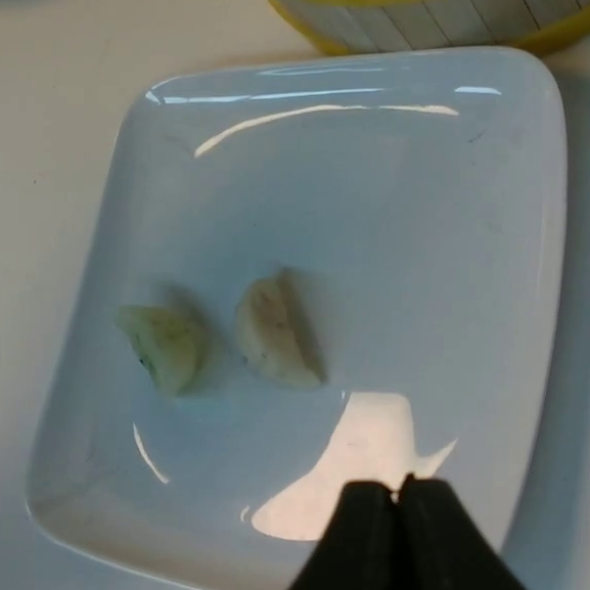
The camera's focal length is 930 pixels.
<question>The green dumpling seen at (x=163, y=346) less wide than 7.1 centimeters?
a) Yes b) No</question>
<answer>a</answer>
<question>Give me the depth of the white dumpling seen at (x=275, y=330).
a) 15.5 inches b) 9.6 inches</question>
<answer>a</answer>
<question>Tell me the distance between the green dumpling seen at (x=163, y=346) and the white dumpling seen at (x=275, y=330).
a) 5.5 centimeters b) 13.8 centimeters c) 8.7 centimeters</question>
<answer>a</answer>
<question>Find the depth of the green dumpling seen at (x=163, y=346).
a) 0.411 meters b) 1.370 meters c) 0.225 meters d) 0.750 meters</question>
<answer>a</answer>
